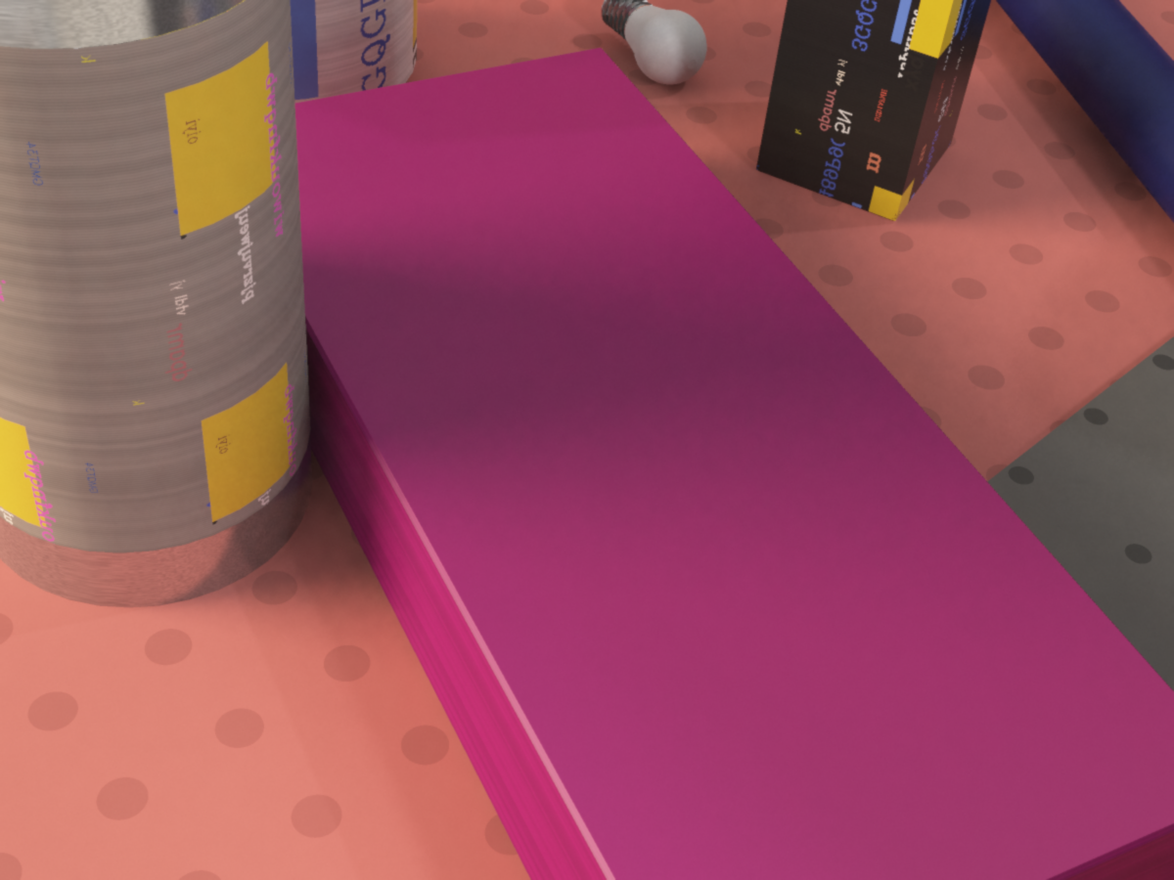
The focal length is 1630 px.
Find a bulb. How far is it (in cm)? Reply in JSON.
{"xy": [658, 38], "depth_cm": 42.9}
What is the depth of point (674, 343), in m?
0.312
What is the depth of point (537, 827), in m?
0.253
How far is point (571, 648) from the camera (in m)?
0.256
